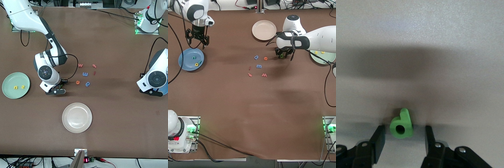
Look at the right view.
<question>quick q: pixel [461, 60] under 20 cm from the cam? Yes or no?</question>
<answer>Yes</answer>
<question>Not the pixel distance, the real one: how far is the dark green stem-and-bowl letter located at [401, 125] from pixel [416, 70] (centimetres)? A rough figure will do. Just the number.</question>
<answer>7</answer>
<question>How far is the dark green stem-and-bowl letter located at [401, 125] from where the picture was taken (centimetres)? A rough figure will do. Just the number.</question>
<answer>15</answer>
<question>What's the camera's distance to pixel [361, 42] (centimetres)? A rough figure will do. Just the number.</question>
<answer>13</answer>
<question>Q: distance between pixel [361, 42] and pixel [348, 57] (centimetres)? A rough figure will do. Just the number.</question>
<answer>2</answer>
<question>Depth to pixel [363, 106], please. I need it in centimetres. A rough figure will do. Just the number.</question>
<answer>15</answer>
